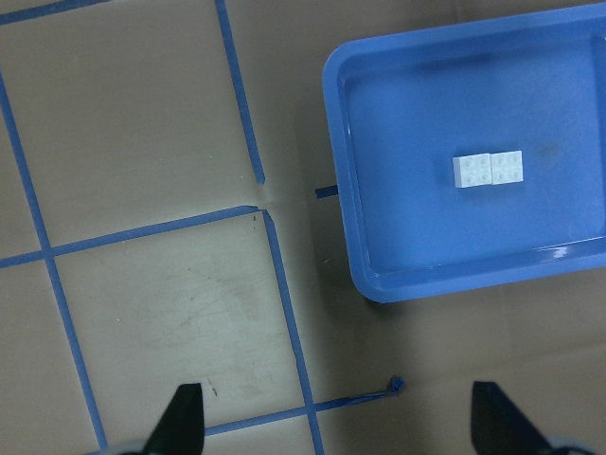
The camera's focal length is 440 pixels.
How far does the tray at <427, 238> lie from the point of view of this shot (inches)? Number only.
19.1
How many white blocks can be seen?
Two white blocks
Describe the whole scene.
A shallow blue container with small pale blocks in it rests on a flat, light brownish surface. Blue lines cross the surface in a rough grid, and dark, blurry shapes poke in along the bottom edge.
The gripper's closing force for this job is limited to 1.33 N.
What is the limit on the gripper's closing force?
1.33 N
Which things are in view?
A blue tray, small white blocks, blue lines on a tan surface, and dark gripper tips.
